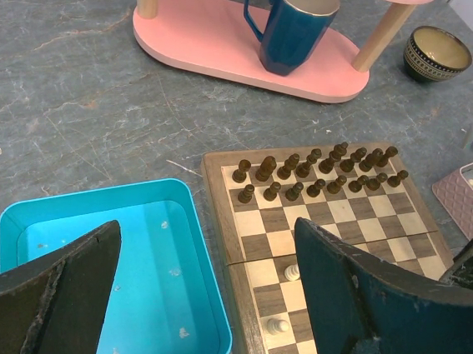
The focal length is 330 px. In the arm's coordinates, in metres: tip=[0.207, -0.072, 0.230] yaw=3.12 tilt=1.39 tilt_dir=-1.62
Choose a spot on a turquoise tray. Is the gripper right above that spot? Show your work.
Turquoise tray: pixel (166, 330)
Going straight down, the gripper lands at: (173, 308)
Error right in the image ≈ -0.006 m
Error up in the image ≈ -0.021 m
Image right, in the arm's axes = (cos(yaw), sin(yaw)) = (cos(3.12), sin(3.12)) = (-1.000, 0.022)
Image up, in the arm's axes = (-sin(yaw), cos(yaw)) = (-0.022, -1.000)
Move = error right × image right + error up × image up = -0.006 × (-1.000, 0.022) + (-0.021) × (-0.022, -1.000) = (0.006, 0.021) m
Goal = tip + move = (0.207, -0.072) + (0.006, 0.021) = (0.213, -0.051) m
Length of the move = √(0.006² + 0.021²) = 0.022 m
Lined up (within 0.02 m)? 0.022 ≥ 0.02, so no
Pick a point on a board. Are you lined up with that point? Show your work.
Board: pixel (386, 221)
Going straight down, the gripper lands at: (173, 308)
Error right in the image ≈ 0.261 m
Error up in the image ≈ 0.106 m
Image right, in the arm's axes = (cos(yaw), sin(yaw)) = (cos(3.12), sin(3.12)) = (-1.000, 0.022)
Image up, in the arm's axes = (-sin(yaw), cos(yaw)) = (-0.022, -1.000)
Move = error right × image right + error up × image up = 0.261 × (-1.000, 0.022) + 0.106 × (-0.022, -1.000) = (-0.263, -0.100) m
Goal = tip + move = (0.207, -0.072) + (-0.263, -0.100) = (-0.056, -0.172) m
Length of the move = √((-0.263)² + (-0.100)²) = 0.281 m
Lined up (within 0.02 m)? 0.281 ≥ 0.02, so no
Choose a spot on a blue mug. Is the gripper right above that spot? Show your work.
Blue mug: pixel (304, 9)
Going straight down, the gripper lands at: (173, 308)
Error right in the image ≈ 0.133 m
Error up in the image ≈ 0.327 m
Image right, in the arm's axes = (cos(yaw), sin(yaw)) = (cos(3.12), sin(3.12)) = (-1.000, 0.022)
Image up, in the arm's axes = (-sin(yaw), cos(yaw)) = (-0.022, -1.000)
Move = error right × image right + error up × image up = 0.133 × (-1.000, 0.022) + 0.327 × (-0.022, -1.000) = (-0.140, -0.324) m
Goal = tip + move = (0.207, -0.072) + (-0.140, -0.324) = (0.067, -0.396) m
Length of the move = √((-0.140)² + (-0.324)²) = 0.353 m
Lined up (within 0.02 m)? 0.353 ≥ 0.02, so no
